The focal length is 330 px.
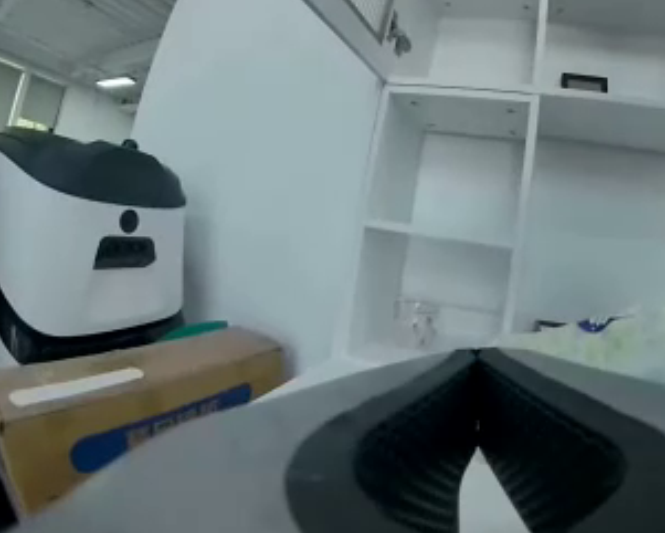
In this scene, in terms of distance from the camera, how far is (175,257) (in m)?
0.99

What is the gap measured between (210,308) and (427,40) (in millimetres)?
1006

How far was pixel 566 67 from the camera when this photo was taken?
1.770 ft

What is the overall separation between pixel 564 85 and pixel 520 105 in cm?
26.5

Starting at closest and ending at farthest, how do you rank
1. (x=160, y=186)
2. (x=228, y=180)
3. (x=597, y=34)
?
(x=597, y=34) → (x=160, y=186) → (x=228, y=180)

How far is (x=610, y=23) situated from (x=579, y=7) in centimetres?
9.7

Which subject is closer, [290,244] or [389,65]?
[389,65]

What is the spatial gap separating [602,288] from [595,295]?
0.069 ft

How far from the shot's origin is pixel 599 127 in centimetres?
44.1

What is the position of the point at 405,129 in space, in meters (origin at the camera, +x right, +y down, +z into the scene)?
(0.137, -0.279, 0.640)

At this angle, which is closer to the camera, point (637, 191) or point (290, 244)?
point (637, 191)

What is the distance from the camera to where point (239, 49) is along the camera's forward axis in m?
1.08

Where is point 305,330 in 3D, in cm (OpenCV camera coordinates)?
(-7.2, 17.0, 94.9)

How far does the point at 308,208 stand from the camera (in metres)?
0.93

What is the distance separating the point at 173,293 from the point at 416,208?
27.99 inches

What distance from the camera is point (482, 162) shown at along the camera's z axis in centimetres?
67.4

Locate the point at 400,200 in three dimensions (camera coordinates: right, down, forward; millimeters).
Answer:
(141, -140, 701)

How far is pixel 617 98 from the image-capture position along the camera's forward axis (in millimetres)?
333

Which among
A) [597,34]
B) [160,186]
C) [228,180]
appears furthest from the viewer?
[228,180]

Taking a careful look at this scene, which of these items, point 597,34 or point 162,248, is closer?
point 597,34

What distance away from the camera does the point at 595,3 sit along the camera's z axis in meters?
0.41

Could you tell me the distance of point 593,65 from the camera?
0.51 m

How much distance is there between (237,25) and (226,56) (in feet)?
0.42
